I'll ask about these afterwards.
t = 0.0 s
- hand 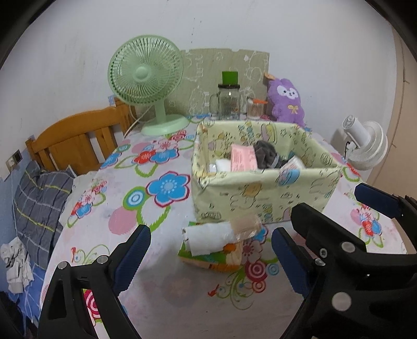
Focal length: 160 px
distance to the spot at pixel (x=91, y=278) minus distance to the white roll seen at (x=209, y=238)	-4.5 in
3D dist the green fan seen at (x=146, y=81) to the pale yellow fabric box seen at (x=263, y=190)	15.4 in
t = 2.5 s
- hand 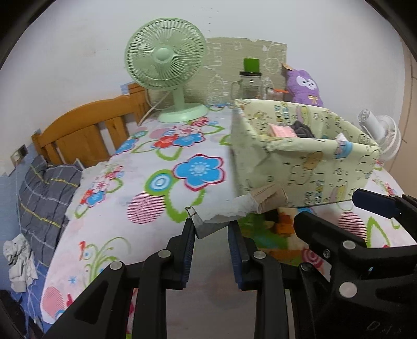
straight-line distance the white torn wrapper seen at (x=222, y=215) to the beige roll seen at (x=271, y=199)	1.8 in
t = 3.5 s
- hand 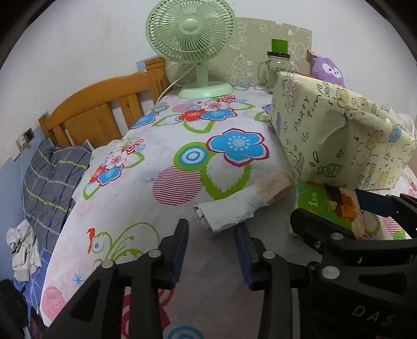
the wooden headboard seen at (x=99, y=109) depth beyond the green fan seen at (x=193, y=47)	11.5 in
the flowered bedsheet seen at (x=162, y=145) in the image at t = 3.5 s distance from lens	9.2 in
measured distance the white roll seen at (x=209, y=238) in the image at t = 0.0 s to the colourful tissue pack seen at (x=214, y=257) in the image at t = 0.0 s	0.9 in
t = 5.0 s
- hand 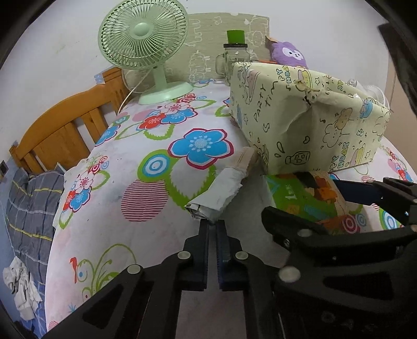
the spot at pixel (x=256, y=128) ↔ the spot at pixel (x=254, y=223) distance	3.7 in
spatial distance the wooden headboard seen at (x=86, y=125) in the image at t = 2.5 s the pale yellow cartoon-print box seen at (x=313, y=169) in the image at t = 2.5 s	34.7 in
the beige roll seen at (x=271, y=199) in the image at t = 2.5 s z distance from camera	5.0 in
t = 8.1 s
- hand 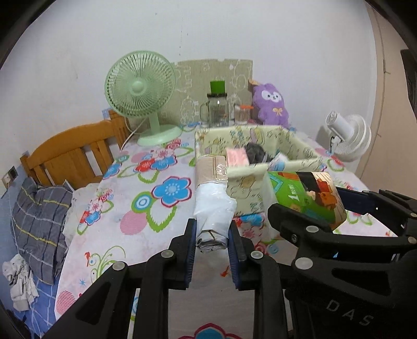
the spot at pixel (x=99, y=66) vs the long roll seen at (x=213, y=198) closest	the long roll seen at (x=213, y=198)
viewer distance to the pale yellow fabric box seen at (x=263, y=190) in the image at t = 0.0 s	6.7 in
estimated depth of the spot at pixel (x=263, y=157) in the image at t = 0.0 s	9.8 in
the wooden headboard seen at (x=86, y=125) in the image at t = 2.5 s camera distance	22.8 in
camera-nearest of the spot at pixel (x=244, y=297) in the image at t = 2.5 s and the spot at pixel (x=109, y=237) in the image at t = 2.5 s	the spot at pixel (x=244, y=297) in the image at t = 2.5 s
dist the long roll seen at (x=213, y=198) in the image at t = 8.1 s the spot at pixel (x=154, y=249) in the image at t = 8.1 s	6.2 in
